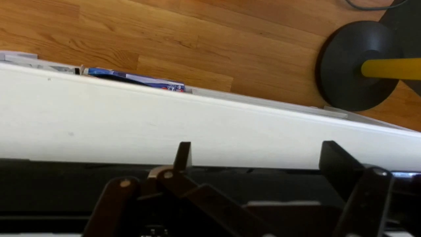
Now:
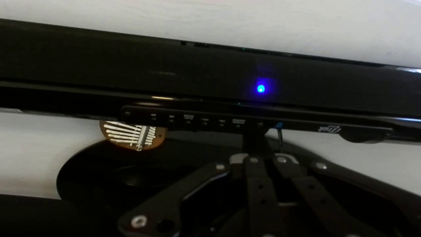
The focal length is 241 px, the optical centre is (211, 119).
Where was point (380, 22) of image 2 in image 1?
[315, 139]
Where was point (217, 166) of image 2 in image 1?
on the gripper
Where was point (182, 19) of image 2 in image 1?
[172, 147]
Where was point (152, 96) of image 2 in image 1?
hidden
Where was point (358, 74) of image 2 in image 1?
[302, 183]
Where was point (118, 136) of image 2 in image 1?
out of view
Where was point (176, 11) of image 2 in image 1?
[168, 142]
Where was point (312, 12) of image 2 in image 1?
[266, 136]
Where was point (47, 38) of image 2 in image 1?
[77, 177]
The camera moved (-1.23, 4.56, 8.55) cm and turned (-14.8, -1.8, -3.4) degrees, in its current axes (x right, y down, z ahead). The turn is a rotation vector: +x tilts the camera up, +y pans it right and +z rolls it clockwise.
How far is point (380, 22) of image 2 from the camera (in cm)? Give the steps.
Match in image 1: (315, 139)
Lens distortion: small
Corrected for the turn = (315, 139) rotated by (14.8, 1.8, 3.4) degrees = (326, 83)
Shift in y = 83 - 22 = 61 px
Pixels from centre = 83 - 119 = -36 px
Depth = (focal length * move down - pixels from centre * move ahead) / shift = (241 * 4.56 - (-36) * 8.55) / 61 = (1098.96 - (-307.8)) / 61 = 1406.76 / 61 = 23.1 cm
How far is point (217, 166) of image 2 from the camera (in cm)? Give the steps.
Match in image 1: it moves with the camera, so can't triangulate
Estimated depth ≈ 11.8 cm
